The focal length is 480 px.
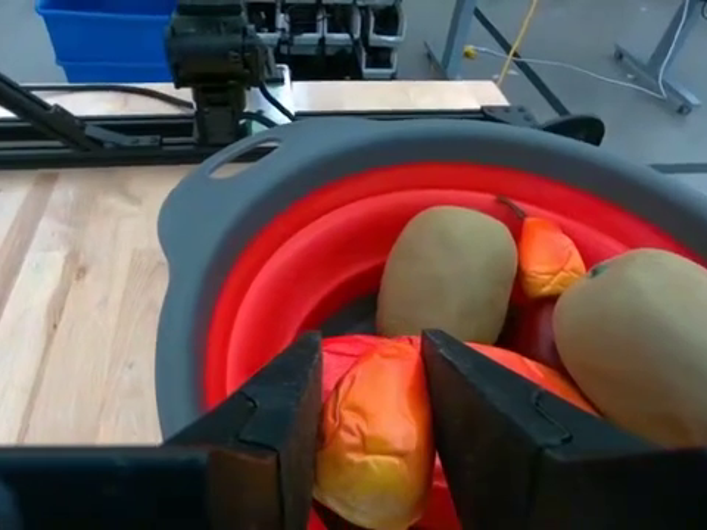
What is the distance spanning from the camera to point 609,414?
14.6 centimetres

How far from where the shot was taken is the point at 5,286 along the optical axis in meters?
0.383

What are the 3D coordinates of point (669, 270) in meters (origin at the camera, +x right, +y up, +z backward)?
(0.090, -0.002, -0.140)

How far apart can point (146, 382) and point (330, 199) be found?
0.235 metres

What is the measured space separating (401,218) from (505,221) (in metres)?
0.044

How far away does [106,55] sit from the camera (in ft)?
6.063

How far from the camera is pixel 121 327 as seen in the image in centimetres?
36.9

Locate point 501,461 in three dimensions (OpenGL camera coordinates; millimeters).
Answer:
(21, -28, -68)

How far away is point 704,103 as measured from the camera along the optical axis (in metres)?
2.614

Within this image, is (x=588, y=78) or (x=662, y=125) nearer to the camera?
(x=662, y=125)

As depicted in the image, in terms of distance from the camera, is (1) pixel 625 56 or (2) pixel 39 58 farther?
(1) pixel 625 56

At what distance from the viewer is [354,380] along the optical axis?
0.321 ft

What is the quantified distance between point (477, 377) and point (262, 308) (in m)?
0.105

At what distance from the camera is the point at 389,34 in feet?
6.685

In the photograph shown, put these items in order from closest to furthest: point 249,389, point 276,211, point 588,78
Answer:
point 249,389 → point 276,211 → point 588,78

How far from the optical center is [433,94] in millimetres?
658

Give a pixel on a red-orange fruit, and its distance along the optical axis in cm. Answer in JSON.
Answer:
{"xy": [373, 427], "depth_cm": 9.1}

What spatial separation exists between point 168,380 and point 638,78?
10.665ft
